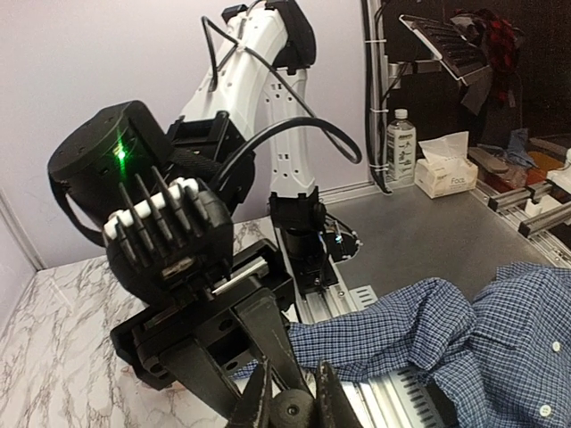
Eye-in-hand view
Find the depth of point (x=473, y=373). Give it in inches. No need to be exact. 10 inches
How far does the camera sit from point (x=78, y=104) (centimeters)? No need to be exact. 52 centimeters
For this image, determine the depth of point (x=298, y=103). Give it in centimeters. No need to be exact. 40 centimeters
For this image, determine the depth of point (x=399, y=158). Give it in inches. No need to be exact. 29 inches
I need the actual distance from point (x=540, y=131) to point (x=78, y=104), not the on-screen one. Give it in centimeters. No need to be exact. 206 centimeters
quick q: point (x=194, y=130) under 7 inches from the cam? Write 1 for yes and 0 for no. 0
